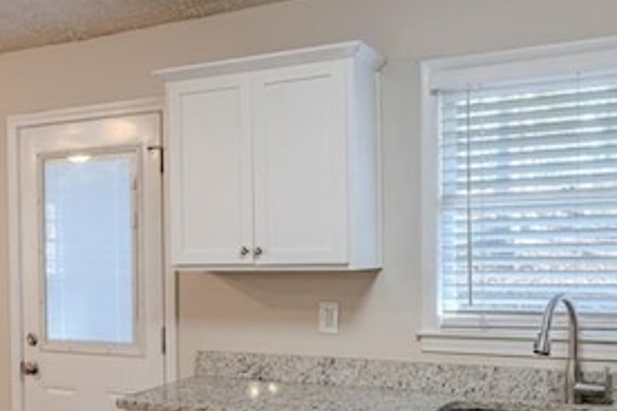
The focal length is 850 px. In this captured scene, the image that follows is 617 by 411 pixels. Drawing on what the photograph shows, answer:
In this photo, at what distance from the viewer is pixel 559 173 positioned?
9.98ft

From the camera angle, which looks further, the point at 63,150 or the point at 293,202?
the point at 63,150

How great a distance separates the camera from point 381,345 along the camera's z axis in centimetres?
318

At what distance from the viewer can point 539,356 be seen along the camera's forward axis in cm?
295

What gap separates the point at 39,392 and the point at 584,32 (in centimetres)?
266

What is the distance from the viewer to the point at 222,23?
351cm

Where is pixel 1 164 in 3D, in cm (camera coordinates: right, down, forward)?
(-147, -21, 392)

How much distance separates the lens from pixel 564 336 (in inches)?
117

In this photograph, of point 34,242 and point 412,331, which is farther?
point 34,242

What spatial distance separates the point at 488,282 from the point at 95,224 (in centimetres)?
171

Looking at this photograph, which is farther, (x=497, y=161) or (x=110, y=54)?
(x=110, y=54)

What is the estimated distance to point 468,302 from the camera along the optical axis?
10.2 feet

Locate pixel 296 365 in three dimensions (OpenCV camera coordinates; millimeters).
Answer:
(-52, 616, 3278)

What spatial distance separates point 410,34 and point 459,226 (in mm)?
711

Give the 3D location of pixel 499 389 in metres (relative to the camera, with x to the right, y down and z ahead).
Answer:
(0.63, 0.63, 3.00)

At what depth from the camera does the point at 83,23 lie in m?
3.50

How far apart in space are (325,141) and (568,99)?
80cm

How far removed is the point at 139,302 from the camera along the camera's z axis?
3.63 metres

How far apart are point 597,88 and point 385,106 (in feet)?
2.23

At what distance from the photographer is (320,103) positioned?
9.73 feet

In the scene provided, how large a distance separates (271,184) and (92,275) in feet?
3.86
